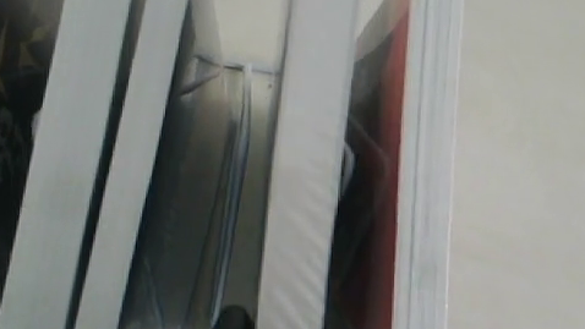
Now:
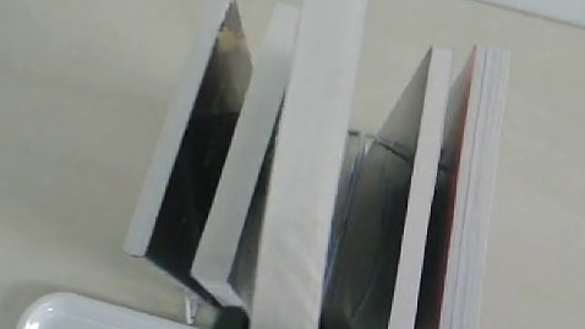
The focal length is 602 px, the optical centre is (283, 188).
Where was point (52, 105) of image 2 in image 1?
out of view
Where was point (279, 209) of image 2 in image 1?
moved
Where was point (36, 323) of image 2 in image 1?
out of view
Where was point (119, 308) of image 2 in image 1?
out of view
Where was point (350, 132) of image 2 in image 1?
[234, 69]
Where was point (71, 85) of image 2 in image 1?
out of view
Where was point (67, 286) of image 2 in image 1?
out of view
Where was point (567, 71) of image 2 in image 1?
out of view
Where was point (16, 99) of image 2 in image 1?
out of view
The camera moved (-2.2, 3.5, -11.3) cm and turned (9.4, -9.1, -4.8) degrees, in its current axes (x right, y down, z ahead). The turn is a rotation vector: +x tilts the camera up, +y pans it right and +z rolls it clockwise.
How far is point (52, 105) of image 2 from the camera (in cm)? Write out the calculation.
In image 1: out of view, so can't triangulate
Depth ≈ 52.8 cm
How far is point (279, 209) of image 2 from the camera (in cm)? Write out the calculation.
In image 1: it moved, so can't triangulate
Depth ≈ 9.5 cm
